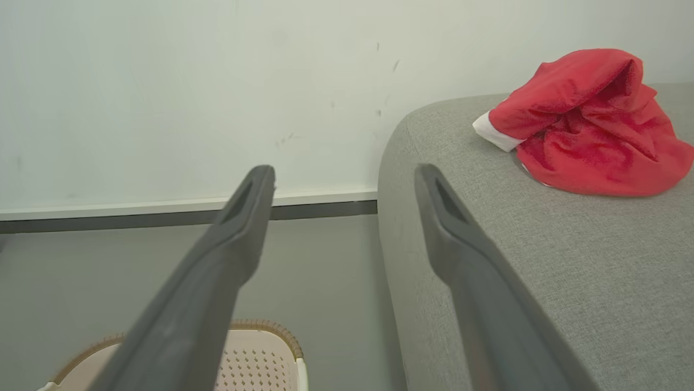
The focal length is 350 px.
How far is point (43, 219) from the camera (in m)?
0.770
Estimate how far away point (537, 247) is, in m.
0.273
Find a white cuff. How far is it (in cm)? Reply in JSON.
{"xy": [487, 131], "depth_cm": 36.7}
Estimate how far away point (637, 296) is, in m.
0.225
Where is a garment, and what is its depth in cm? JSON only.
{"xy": [584, 122], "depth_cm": 30.7}
